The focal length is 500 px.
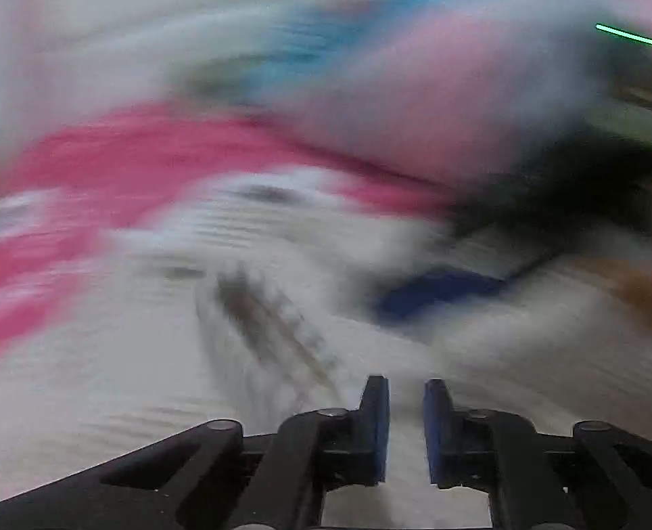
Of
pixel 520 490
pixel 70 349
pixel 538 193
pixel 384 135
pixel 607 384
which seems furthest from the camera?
pixel 384 135

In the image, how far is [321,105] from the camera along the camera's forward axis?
661mm

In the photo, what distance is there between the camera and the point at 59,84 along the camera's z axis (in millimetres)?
1090

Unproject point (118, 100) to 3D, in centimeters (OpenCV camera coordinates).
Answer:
(-52.3, -40.0, 114.1)

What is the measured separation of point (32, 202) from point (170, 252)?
490 millimetres

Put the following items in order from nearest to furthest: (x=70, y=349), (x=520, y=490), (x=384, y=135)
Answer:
(x=520, y=490)
(x=70, y=349)
(x=384, y=135)

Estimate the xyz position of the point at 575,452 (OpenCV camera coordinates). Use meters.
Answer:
(0.044, 0.034, 0.079)

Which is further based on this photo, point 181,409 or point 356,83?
point 356,83

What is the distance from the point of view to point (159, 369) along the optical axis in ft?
1.29

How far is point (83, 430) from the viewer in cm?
34.3

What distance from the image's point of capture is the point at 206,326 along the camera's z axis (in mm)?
427

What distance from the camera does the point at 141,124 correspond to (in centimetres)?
107.2

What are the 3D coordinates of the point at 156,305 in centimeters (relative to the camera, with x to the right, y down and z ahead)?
(-16.1, 3.7, 46.2)

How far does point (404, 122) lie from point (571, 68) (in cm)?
20.1

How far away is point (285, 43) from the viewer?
3.408 ft

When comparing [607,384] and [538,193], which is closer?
[538,193]

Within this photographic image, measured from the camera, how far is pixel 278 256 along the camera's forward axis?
19.53 inches

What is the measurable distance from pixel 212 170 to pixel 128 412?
0.50 meters

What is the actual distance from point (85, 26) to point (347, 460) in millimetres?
1292

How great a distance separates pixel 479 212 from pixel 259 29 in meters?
1.11

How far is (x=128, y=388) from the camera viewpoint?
379 mm

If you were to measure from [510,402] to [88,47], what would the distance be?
1217mm

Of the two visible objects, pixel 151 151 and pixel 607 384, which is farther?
pixel 151 151
